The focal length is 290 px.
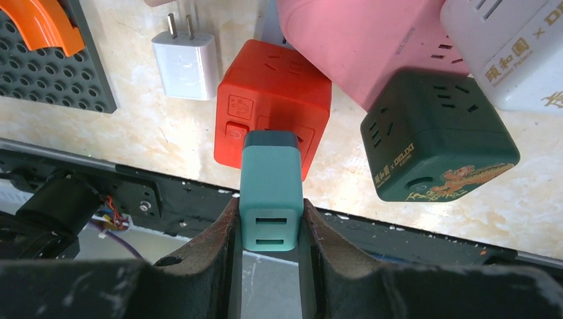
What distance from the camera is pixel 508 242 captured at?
323 mm

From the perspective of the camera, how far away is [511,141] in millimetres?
142

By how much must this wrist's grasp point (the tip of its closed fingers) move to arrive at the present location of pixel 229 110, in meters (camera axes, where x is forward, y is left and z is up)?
(0.006, 0.024, 0.048)

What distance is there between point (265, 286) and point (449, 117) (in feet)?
1.375

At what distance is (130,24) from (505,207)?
0.380 m

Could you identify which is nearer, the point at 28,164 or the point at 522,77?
the point at 522,77

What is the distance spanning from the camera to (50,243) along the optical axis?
0.275 metres

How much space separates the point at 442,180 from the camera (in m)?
0.150

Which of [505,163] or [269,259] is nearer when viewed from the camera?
[505,163]

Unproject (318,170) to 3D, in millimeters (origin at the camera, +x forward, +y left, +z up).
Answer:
(291, -37, -9)

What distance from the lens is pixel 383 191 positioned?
0.553ft

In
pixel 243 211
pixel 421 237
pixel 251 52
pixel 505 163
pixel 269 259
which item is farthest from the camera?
pixel 269 259

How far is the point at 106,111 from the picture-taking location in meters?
0.266

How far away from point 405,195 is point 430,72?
70mm

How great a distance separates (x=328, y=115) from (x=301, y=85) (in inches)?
0.94

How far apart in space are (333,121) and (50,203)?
12.28 inches

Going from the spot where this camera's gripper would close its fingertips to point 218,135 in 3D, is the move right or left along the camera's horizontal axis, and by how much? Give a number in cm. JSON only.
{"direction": "left", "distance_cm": 3.2}

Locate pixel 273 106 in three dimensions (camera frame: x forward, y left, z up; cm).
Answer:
(15.1, 0.4, 2.9)

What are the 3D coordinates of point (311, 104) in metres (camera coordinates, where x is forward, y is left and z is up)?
(0.149, -0.015, 0.029)

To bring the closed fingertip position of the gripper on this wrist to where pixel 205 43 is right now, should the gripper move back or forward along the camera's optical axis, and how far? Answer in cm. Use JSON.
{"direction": "forward", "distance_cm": 4.9}

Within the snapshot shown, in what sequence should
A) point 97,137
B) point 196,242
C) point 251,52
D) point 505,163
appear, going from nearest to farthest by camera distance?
point 196,242, point 505,163, point 251,52, point 97,137

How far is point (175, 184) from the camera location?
1.106ft

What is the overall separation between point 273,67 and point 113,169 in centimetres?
26.6

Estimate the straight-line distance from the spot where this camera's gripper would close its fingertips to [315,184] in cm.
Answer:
16.2

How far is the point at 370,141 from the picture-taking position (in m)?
0.182

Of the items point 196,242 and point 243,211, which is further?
point 243,211

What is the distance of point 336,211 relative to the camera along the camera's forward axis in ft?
1.086
